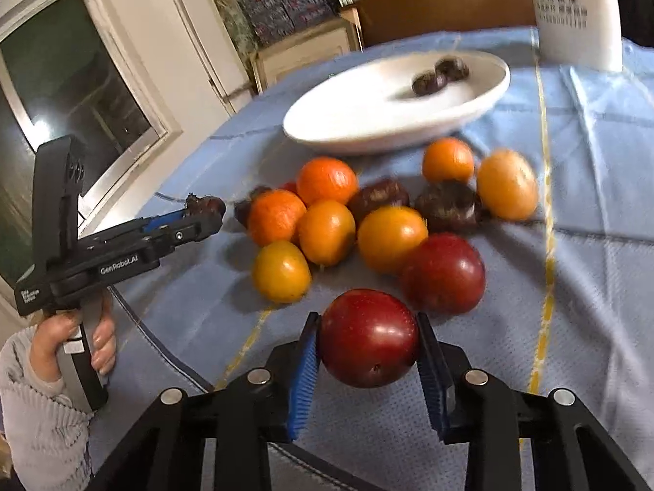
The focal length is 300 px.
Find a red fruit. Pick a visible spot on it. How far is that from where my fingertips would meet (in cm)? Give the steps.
Where the fingertips would meet: pixel (371, 328), depth: about 12.9 cm
Red fruit: pixel (369, 336), depth: about 9.8 cm
Ahead = object depth - fingertip depth = 9.8 - 12.9 = -3.1 cm
Right of the fingertips: about -0.1 cm
Down from the fingertips: about -0.6 cm
Total distance = sqrt(ahead^2 + right^2 + down^2) = sqrt((-3.1)^2 + (-0.1)^2 + (-0.6)^2) = 3.2 cm
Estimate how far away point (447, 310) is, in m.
0.130
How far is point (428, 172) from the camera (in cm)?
19.6
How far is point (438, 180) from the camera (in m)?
0.193
